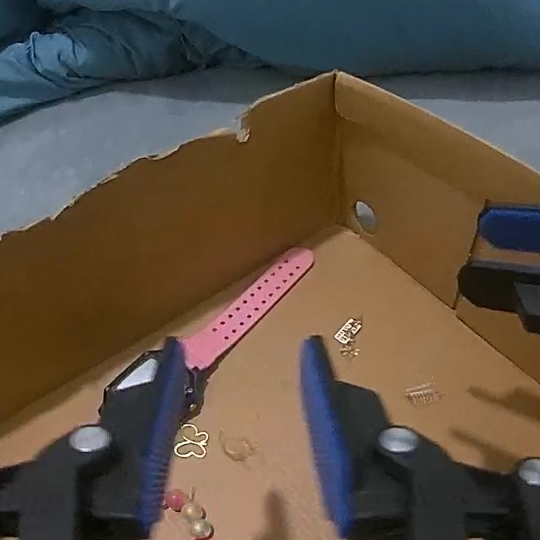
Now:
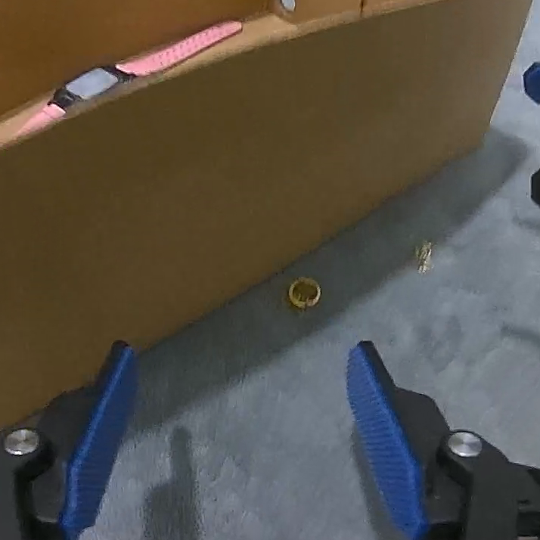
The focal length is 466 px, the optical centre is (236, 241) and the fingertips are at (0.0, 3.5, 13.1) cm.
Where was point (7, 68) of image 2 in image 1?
[38, 352]
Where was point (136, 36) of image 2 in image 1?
[187, 290]
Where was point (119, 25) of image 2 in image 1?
[165, 283]
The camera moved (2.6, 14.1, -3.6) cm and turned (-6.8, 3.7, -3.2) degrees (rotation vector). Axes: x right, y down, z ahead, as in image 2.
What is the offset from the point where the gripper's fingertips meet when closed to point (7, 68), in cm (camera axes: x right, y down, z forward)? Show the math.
Match in image 1: (38, 352)
Lens distortion: too large to triangulate
Depth ~ 26.3 cm
Right of the camera ~ -14.9 cm
Down from the camera ~ -11.3 cm
Offset = (right, down, depth) - fingertips = (-14.9, -11.3, 26.3) - (0.0, 3.5, 13.1) = (-14.9, -14.8, 13.2) cm
Between the fingers? no
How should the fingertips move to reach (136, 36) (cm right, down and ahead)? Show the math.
Match in image 1: (187, 290)
Lens distortion: too large to triangulate
Depth ~ 30.7 cm
Right of the camera ~ -7.2 cm
Down from the camera ~ -14.7 cm
Offset = (right, down, depth) - fingertips = (-7.2, -14.7, 30.7) - (0.0, 3.5, 13.1) = (-7.2, -18.2, 17.6) cm
Between the fingers? no
